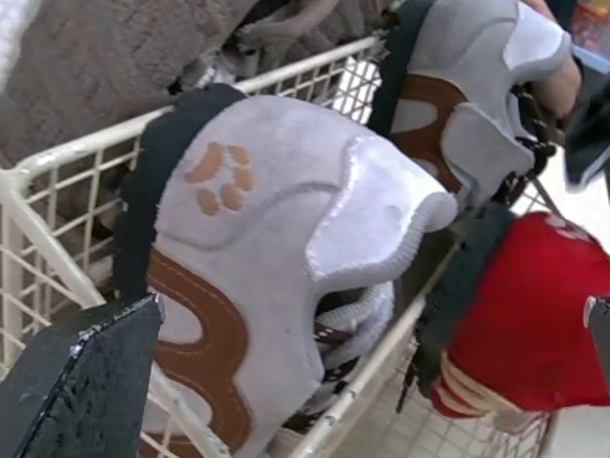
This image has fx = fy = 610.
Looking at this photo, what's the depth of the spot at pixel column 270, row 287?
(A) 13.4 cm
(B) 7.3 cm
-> A
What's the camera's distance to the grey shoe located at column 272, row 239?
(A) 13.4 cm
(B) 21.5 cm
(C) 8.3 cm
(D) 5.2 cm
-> A
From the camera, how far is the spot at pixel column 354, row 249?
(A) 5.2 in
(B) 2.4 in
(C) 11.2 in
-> A
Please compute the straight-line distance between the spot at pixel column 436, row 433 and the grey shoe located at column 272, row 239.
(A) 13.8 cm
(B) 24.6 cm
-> B
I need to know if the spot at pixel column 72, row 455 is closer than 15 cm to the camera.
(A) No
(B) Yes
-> B
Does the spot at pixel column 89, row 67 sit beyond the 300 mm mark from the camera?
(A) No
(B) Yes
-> A
